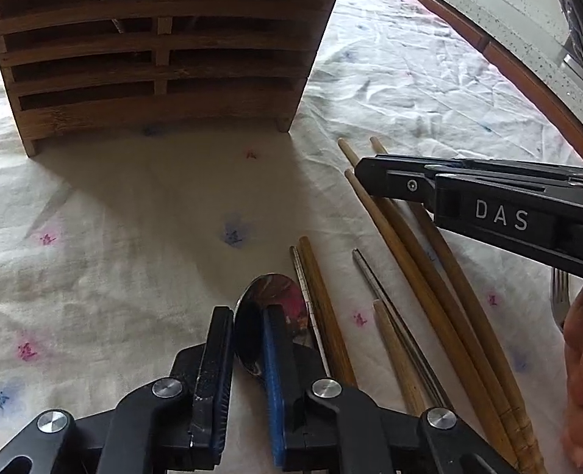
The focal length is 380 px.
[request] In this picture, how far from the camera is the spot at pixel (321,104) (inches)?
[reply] 8.8 inches
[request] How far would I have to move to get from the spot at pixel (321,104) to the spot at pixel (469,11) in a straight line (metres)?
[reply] 0.397 metres
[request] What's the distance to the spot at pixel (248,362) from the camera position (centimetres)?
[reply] 11.5 centimetres
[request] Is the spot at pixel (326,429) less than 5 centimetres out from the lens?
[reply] no
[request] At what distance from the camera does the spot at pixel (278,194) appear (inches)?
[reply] 6.7 inches
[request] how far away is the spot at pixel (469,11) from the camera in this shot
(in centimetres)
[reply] 42.6 centimetres
